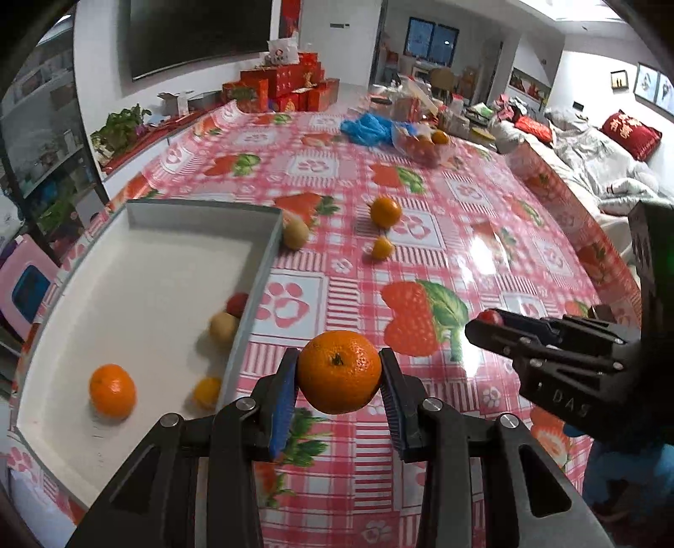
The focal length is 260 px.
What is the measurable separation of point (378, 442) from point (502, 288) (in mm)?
209

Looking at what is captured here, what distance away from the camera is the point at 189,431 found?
0.206ft

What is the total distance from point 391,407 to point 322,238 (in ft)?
0.667

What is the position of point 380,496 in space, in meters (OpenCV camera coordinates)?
(0.026, 0.133, 0.126)

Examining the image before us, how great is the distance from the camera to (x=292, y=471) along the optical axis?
5.25 inches

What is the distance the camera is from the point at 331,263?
0.241m

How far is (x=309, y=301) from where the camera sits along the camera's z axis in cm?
21.3

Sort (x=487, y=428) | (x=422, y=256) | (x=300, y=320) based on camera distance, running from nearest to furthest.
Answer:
(x=487, y=428)
(x=300, y=320)
(x=422, y=256)

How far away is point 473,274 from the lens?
0.838 feet

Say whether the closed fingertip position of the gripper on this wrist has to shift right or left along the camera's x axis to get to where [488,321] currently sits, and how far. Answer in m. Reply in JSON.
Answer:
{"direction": "right", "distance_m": 0.097}

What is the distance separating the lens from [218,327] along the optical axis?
162mm

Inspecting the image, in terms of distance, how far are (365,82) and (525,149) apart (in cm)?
442.1

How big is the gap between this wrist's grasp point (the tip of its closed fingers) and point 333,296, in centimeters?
9.2

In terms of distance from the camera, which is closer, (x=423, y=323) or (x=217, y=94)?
(x=423, y=323)

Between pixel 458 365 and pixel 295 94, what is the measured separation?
2.521m

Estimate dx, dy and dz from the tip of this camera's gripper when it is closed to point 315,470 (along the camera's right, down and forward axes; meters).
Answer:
(-0.015, 0.080, 0.005)

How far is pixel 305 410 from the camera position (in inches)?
6.28

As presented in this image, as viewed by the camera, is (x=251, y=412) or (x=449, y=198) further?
(x=449, y=198)

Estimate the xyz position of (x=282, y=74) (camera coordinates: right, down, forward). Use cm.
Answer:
(-47.7, -178.6, 159.5)

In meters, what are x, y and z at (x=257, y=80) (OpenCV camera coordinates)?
(-0.608, -1.529, 1.387)

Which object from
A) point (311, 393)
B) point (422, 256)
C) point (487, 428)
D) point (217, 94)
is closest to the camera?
point (487, 428)

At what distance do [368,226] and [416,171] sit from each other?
19.2cm

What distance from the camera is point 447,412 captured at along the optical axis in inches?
2.74

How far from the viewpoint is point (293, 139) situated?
1.396 feet

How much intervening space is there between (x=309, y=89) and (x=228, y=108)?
229.1cm

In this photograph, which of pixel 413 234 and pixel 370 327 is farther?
pixel 413 234

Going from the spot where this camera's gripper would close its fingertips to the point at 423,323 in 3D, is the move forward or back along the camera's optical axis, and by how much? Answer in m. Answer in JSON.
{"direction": "forward", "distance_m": 0.080}
